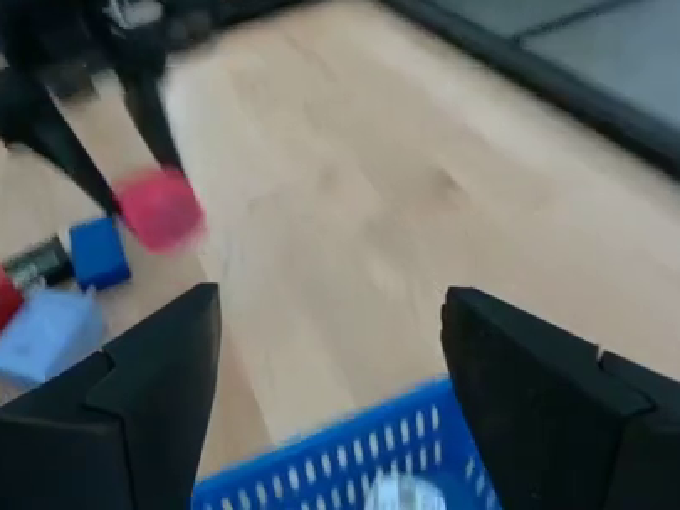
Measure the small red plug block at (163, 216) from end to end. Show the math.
Real size ≈ 3.9 cm
Endpoints: (142, 174), (179, 246)
Size in pixels = √((179 − 142)² + (246 − 174)²) = 81 px
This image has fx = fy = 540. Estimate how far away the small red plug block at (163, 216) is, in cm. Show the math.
Depth = focal length × real size / size in pixels = 540 × 3.9 / 81 = 26.0 cm
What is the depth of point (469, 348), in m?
0.09
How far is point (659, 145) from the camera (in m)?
0.35
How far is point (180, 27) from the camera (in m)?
0.30
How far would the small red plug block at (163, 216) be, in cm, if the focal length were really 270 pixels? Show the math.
Depth = focal length × real size / size in pixels = 270 × 3.9 / 81 = 13.0 cm
